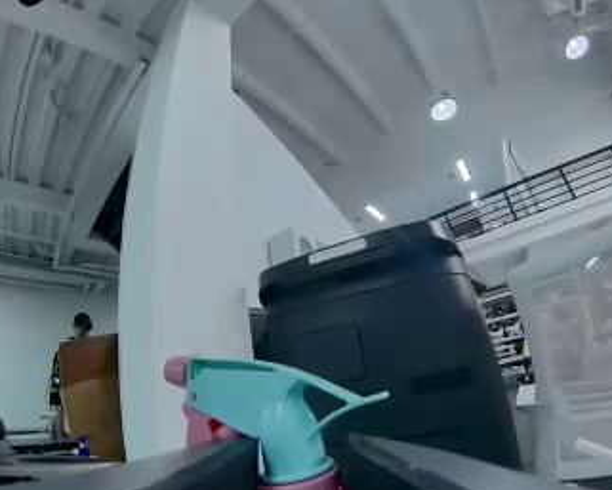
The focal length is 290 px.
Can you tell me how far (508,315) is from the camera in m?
4.36

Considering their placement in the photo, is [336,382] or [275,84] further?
[275,84]

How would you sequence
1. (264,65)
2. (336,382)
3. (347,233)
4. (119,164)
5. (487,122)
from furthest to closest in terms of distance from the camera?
(487,122), (264,65), (347,233), (119,164), (336,382)

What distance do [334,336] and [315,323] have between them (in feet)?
0.18

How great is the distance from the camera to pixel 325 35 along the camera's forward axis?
407.9 centimetres

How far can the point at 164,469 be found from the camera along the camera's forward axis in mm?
54

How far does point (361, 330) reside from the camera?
580 millimetres

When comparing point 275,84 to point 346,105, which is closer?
point 275,84

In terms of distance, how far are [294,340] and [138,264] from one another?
1.288 feet

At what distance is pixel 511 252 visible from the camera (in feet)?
15.16

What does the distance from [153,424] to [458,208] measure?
20.023 ft

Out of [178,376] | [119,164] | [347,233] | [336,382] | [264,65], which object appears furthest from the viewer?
[264,65]

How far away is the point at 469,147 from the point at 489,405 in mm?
6145

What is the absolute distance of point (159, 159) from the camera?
63.9cm

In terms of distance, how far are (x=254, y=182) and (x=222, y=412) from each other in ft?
8.87

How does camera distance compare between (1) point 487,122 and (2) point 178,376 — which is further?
(1) point 487,122

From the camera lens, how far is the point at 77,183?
202.4 centimetres

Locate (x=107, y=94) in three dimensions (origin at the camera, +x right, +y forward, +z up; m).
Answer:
(-1.280, 1.629, 1.044)

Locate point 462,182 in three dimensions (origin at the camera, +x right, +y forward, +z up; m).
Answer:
(3.269, 5.738, 1.408)

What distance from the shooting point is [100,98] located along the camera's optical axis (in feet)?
5.36

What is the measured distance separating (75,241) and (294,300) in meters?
3.01

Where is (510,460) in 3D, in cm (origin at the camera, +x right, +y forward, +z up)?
(40.9, 39.5, -40.2)

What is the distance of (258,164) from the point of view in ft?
9.34
